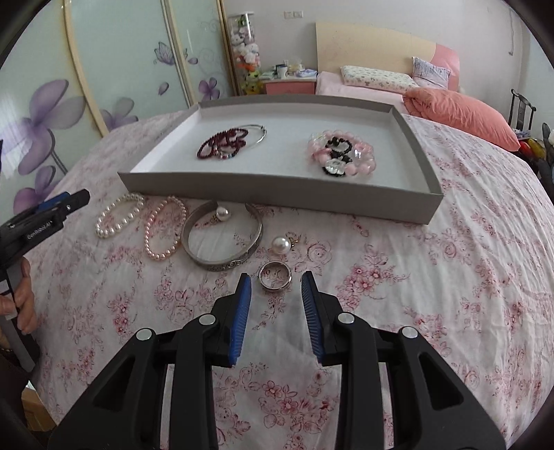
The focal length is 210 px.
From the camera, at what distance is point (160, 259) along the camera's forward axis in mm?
155

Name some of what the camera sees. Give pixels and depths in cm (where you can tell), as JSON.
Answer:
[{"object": "grey tray", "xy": [277, 190], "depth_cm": 16.1}, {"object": "silver bangle", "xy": [221, 242]}, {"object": "white pearl bracelet", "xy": [119, 214]}, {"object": "pink floral cloth", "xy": [450, 277], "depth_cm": 11.8}, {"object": "ring", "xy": [275, 275]}, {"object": "bed", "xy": [353, 89], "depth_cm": 127.2}]

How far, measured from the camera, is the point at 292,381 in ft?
0.311

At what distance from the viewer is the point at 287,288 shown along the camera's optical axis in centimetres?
13.3

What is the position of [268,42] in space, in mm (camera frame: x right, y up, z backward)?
(-80, 1771, -1513)

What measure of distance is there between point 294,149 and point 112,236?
22.6 centimetres

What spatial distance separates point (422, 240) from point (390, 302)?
62 millimetres

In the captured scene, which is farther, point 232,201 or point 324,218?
point 232,201

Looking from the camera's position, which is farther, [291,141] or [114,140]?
[114,140]

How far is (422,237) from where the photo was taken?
14.4 cm

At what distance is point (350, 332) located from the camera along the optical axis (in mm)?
68

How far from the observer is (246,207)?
177mm

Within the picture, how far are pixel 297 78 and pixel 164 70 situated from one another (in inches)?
42.64

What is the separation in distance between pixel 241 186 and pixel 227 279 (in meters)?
0.073

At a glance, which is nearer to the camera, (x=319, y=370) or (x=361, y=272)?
(x=319, y=370)

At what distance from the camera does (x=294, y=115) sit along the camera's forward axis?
0.293m

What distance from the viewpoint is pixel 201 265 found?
0.145 m

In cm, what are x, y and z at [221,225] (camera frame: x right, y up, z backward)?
(-4.6, -0.1, -17.3)
